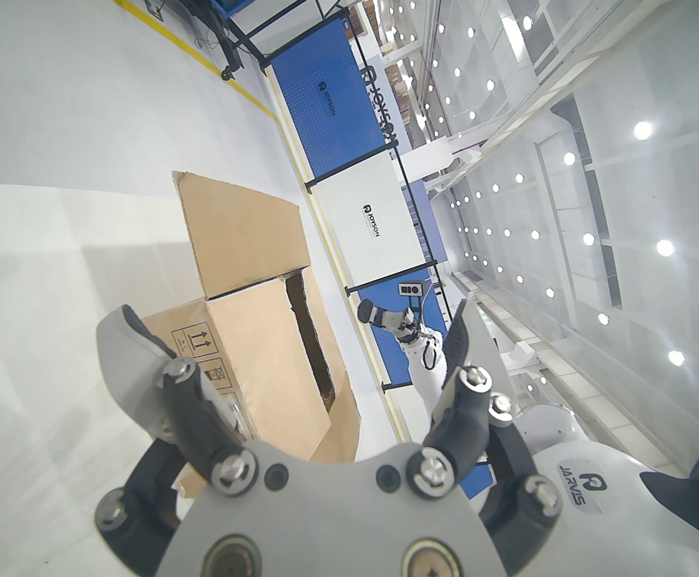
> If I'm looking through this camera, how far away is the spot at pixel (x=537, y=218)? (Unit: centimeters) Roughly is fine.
546 centimeters
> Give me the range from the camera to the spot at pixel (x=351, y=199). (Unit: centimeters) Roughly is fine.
300 centimeters
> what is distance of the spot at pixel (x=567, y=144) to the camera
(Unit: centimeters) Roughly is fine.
417 centimeters
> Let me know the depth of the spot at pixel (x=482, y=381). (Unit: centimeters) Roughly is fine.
8 centimeters
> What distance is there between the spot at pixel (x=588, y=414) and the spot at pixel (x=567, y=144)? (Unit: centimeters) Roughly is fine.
480 centimeters
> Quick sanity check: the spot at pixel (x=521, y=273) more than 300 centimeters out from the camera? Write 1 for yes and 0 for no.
1
